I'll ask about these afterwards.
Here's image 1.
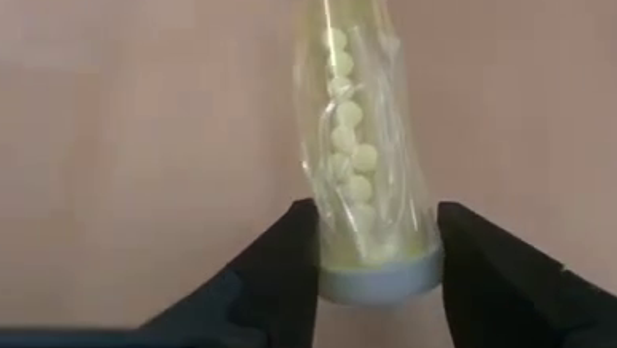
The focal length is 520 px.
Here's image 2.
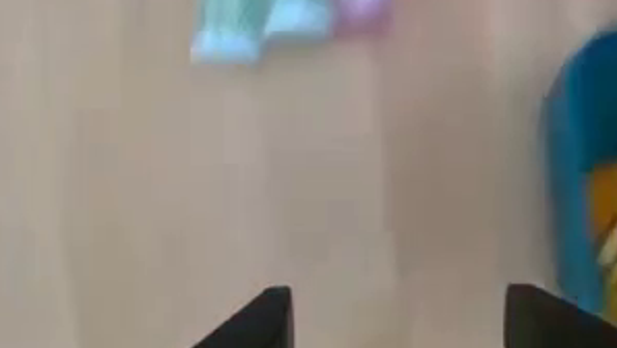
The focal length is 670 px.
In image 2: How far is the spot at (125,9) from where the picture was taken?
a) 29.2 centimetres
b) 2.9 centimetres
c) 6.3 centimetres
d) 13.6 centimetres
a)

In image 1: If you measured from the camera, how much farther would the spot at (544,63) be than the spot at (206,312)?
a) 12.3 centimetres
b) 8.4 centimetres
b)

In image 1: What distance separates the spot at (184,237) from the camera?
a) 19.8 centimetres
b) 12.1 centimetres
b)

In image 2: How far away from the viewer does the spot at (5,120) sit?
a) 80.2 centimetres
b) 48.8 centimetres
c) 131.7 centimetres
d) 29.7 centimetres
d)

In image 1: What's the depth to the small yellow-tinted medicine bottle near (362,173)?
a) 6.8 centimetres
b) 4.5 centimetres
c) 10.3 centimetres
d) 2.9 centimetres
c)

